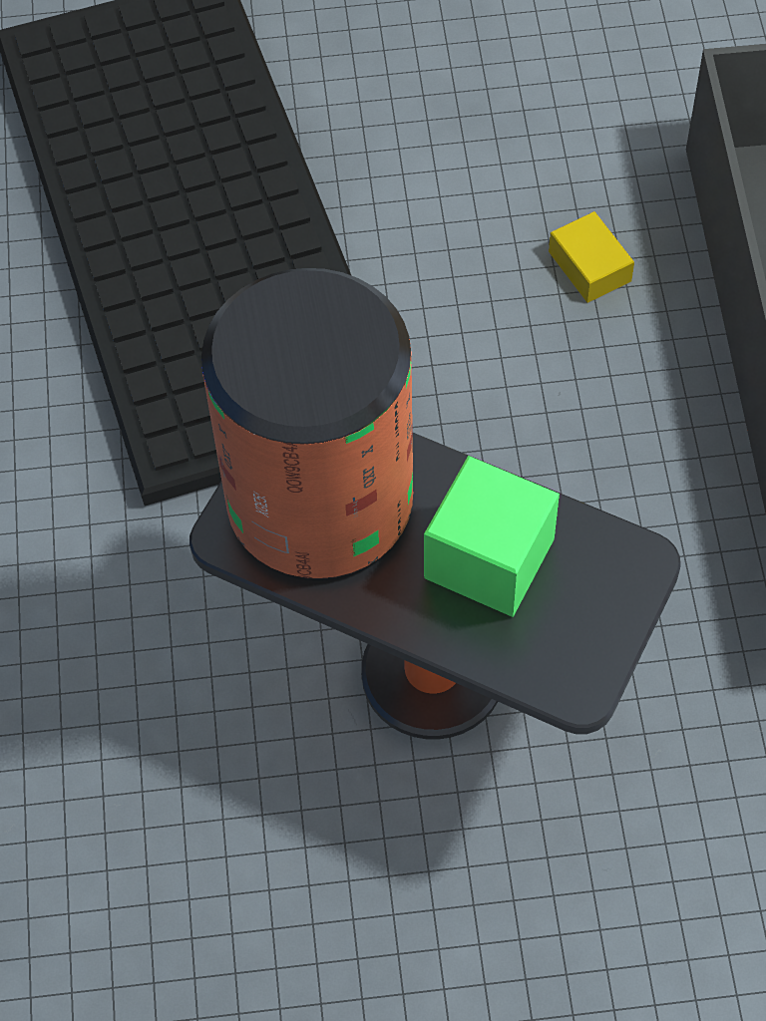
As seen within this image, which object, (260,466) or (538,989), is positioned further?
(538,989)

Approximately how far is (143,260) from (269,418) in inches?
12.56

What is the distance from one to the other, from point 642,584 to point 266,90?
39.4cm

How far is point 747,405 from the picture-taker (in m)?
0.949

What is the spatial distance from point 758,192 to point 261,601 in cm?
33.4

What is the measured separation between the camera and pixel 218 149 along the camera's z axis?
1023mm

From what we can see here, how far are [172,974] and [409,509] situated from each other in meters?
0.219

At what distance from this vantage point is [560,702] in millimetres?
759

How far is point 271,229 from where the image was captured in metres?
0.999

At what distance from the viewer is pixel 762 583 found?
914 mm

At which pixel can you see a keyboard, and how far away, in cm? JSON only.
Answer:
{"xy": [164, 199], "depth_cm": 100.7}

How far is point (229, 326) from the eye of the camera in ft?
2.339

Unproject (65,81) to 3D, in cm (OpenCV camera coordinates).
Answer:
(-16.6, -22.4, 105.1)

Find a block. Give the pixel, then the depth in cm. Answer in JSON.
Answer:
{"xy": [590, 256], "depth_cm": 98.5}

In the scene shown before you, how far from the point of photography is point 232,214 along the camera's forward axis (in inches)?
39.59

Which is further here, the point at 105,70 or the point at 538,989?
the point at 105,70

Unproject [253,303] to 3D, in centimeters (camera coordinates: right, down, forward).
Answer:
(-4.6, -7.4, 71.7)

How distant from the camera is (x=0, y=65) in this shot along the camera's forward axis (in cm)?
107.5

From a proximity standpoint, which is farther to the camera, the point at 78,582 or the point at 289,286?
the point at 78,582
